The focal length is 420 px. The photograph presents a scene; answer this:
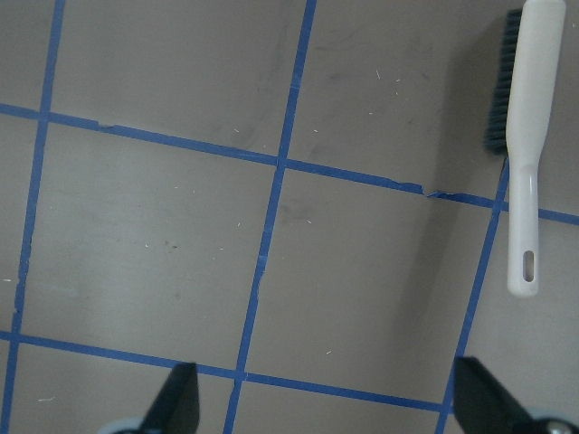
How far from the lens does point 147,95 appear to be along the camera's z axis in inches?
16.61

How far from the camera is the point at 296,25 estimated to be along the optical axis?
418 millimetres

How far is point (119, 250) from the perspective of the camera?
17.37 inches

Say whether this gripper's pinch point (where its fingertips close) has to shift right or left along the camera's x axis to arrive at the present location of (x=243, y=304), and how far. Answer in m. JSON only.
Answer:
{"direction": "left", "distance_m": 0.063}

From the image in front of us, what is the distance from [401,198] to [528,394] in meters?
0.274

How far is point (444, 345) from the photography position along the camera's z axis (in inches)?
18.40

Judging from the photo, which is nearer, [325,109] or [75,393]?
[325,109]

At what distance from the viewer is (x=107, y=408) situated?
46.4 centimetres

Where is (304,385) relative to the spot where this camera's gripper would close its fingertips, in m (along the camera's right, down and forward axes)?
(0.003, 0.129, 0.307)

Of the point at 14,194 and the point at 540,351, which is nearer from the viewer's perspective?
the point at 14,194

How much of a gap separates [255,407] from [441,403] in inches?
8.28

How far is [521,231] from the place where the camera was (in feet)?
1.234

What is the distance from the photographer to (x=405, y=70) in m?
0.427

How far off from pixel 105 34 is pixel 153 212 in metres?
0.181

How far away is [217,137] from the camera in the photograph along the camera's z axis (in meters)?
0.430

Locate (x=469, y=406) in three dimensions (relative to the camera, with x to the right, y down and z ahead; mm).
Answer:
(56, 59, 132)

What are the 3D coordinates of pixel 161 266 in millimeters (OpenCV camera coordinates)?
(-137, 51, 445)

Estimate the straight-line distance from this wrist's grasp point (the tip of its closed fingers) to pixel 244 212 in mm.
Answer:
294

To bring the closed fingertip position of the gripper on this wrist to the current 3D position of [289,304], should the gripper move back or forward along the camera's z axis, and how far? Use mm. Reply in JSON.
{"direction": "forward", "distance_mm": 295}

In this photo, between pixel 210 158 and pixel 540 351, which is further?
pixel 540 351

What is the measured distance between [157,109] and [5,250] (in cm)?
21.8

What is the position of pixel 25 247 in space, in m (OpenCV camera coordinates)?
(-0.277, 0.030, 0.437)

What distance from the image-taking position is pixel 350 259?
45.1cm

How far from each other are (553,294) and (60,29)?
0.587 m

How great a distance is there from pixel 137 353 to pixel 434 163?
1.240 ft
